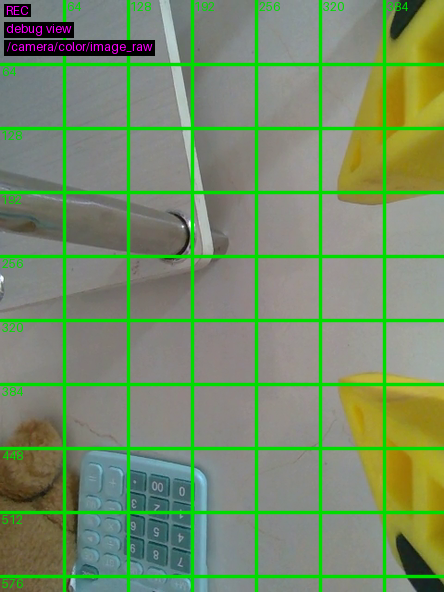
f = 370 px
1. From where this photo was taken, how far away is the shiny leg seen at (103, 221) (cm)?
16.4
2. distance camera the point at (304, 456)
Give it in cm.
25.6
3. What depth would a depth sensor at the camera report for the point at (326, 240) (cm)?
24.4
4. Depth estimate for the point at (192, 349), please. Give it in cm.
28.4
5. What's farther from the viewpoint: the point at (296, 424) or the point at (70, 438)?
point at (70, 438)
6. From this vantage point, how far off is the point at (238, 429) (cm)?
27.3
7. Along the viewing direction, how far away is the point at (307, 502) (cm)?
25.6
